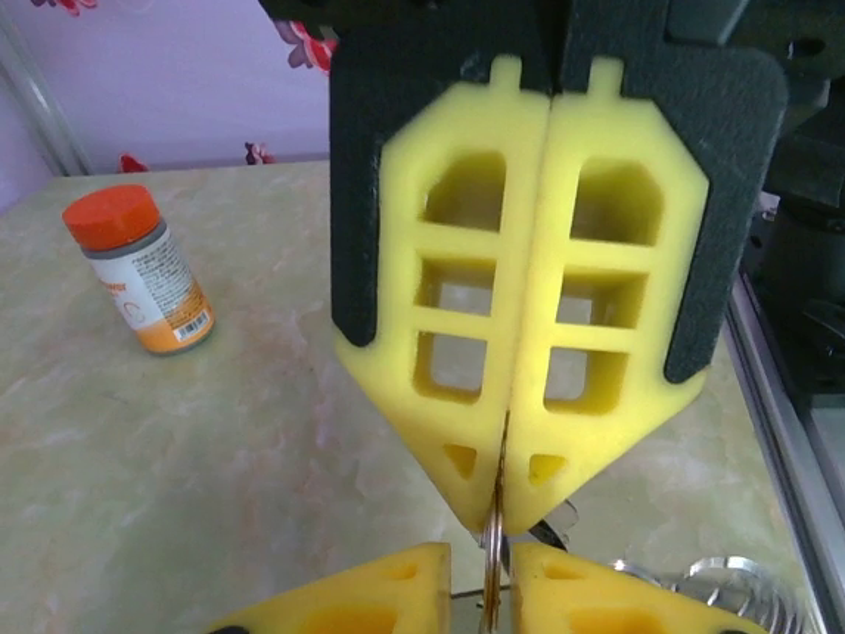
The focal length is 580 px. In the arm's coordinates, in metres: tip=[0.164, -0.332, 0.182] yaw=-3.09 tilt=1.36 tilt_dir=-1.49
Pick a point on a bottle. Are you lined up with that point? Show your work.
Bottle: pixel (115, 224)
Spot straight below the gripper: (478, 534)
Gap right in the image ≈ -0.233 m
Gap up in the image ≈ 0.257 m
Image right, in the arm's axes = (cos(yaw), sin(yaw)) = (cos(-3.09), sin(-3.09)) = (-0.999, -0.052)
Image up, in the arm's axes = (-sin(yaw), cos(yaw)) = (0.052, -0.999)
Move = gap right × image right + gap up × image up = -0.233 × (-0.999, -0.052) + 0.257 × (0.052, -0.999) = (0.246, -0.245) m
New position = tip + move = (0.164, -0.332) + (0.246, -0.245) = (0.410, -0.577) m
Length of the move = √(0.246² + (-0.245)²) = 0.347 m
Lined up (within 0.02 m)? 0.347 ≥ 0.02, so no
